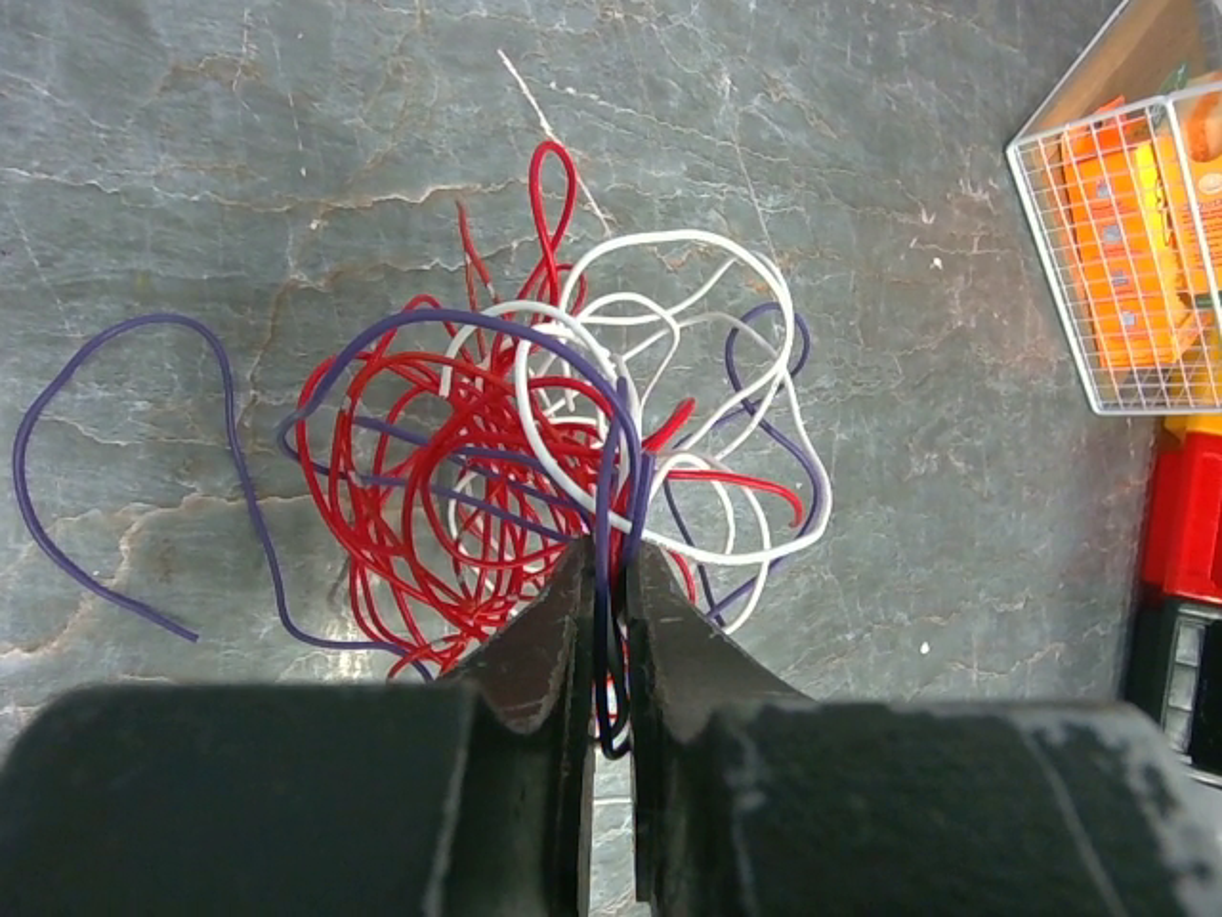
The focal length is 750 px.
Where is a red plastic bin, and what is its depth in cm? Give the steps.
Position in the image: (1180, 562)
Edges: (1181, 446), (1181, 597)
Size in the image = 597 - 446 = 151 px
Actual size ≈ 11.3 cm
Distance from the camera = focal length · actual size / size in the image = 750 · 11.3 / 151 = 56.1 cm
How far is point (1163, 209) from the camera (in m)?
0.42
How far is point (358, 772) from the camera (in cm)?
3.7
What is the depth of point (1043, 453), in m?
0.46
